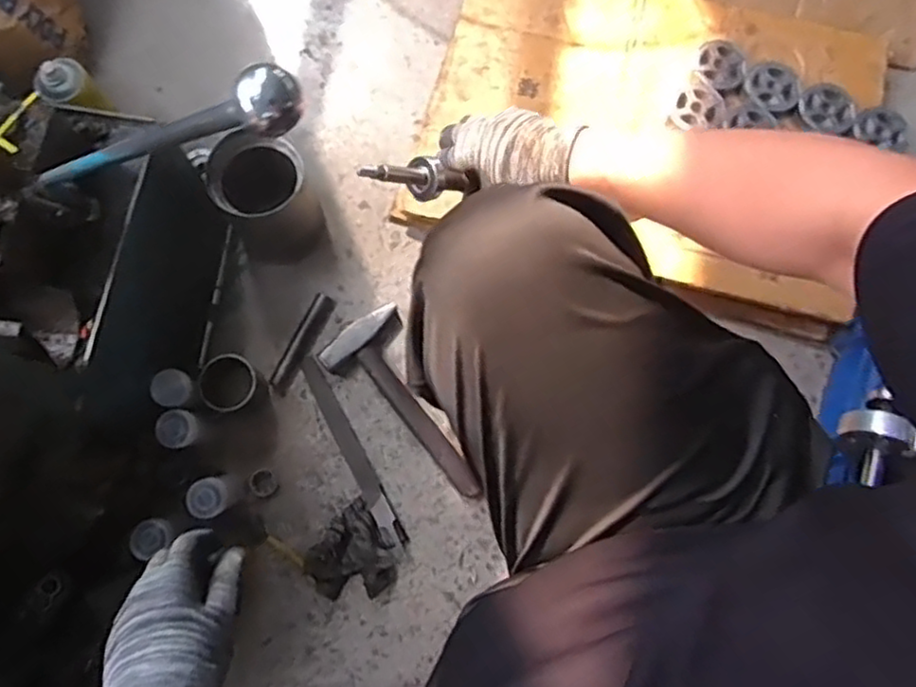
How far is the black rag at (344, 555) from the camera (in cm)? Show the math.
Endpoints: (331, 518), (383, 592)
Actual size: about 11.3 cm
Size in the image = sqrt((383 - 331)^2 + (592 - 518)^2) = 90 px
Focal length: about 680 px
Distance = focal length * actual size / size in the image = 680 * 11.3 / 90 = 85.4 cm
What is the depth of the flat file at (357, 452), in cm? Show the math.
Endpoints: (305, 356), (401, 547)
Actual size: about 28.3 cm
Size in the image = sqrt((401 - 305)^2 + (547 - 356)^2) = 214 px
Distance = focal length * actual size / size in the image = 680 * 28.3 / 214 = 89.9 cm
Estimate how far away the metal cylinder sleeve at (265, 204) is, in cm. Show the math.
Endpoints: (224, 136), (306, 255)
Actual size: about 19.0 cm
Size in the image = sqrt((306 - 224)^2 + (255 - 136)^2) = 145 px
Distance = focal length * actual size / size in the image = 680 * 19.0 / 145 = 89.1 cm
